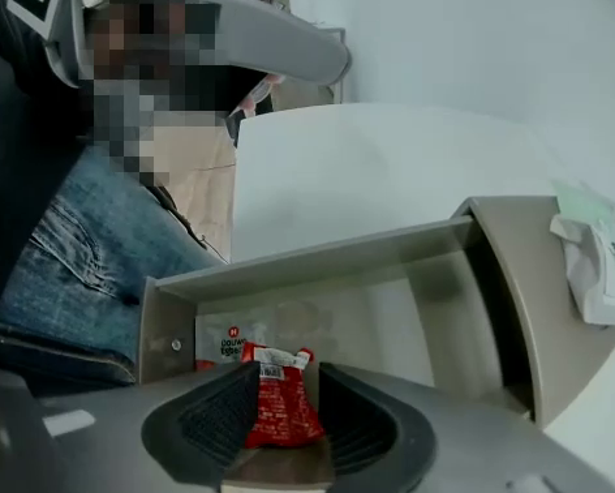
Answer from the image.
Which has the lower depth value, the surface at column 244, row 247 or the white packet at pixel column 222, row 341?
The white packet at pixel column 222, row 341 is closer.

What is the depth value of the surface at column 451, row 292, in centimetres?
The depth is 12.6 centimetres.

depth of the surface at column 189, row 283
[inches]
That's 4.0 inches.

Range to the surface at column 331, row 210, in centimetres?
About 17.6 centimetres.

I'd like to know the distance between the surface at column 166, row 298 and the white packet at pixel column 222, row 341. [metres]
They're about 0.050 metres apart.

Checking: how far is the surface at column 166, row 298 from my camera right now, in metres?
It's about 0.103 metres away.

